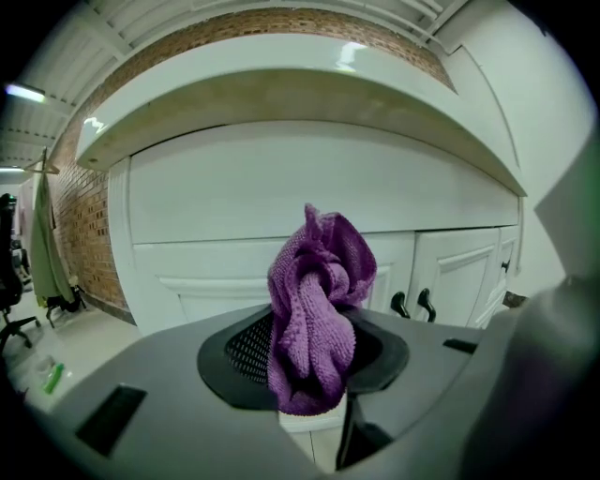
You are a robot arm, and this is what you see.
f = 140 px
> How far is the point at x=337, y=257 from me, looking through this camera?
approx. 88 millimeters
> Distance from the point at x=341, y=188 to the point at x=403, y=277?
approx. 105 millimeters
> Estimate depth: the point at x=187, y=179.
approx. 89 millimeters
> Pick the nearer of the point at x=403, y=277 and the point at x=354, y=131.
the point at x=354, y=131
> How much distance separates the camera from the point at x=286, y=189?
approx. 97 millimeters
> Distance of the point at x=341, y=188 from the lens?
approx. 100 millimeters
